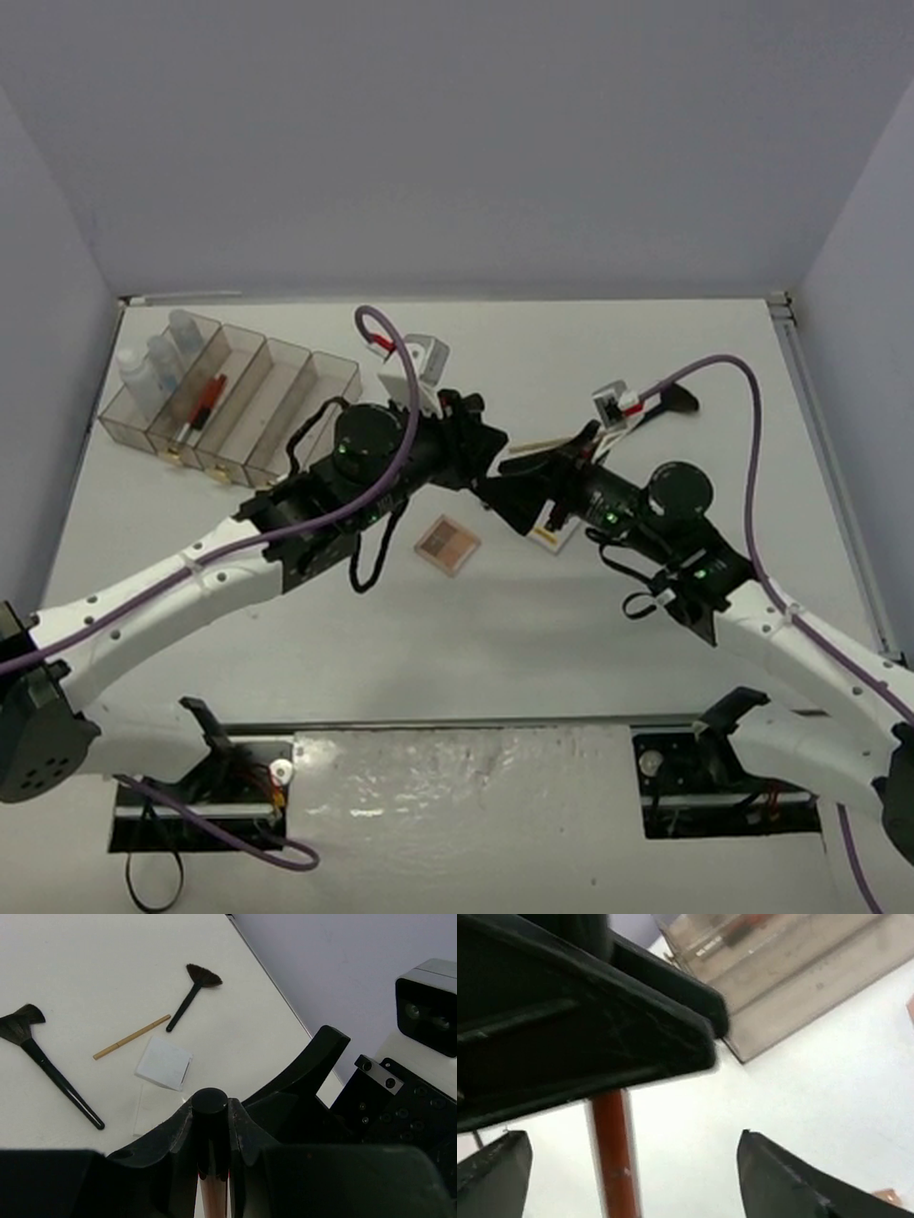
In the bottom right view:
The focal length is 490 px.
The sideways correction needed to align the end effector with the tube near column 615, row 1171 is 0.5 cm to the left.
